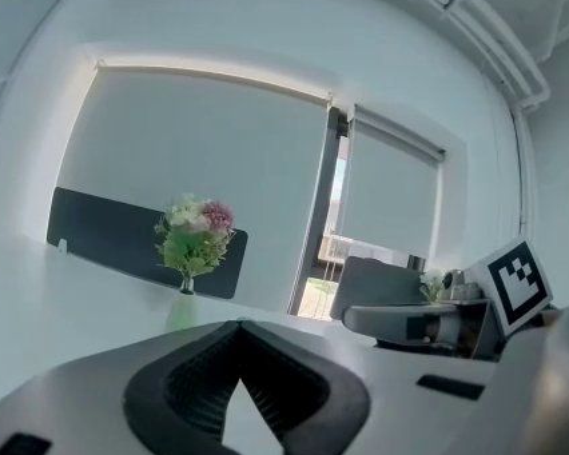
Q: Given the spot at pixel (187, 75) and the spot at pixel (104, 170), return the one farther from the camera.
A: The spot at pixel (187, 75)
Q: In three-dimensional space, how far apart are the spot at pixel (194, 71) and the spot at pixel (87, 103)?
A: Approximately 57.9 centimetres
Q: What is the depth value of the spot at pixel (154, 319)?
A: Approximately 38.3 centimetres
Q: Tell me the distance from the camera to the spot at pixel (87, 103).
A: Approximately 59.8 centimetres
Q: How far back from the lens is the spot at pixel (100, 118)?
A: Approximately 62.5 centimetres
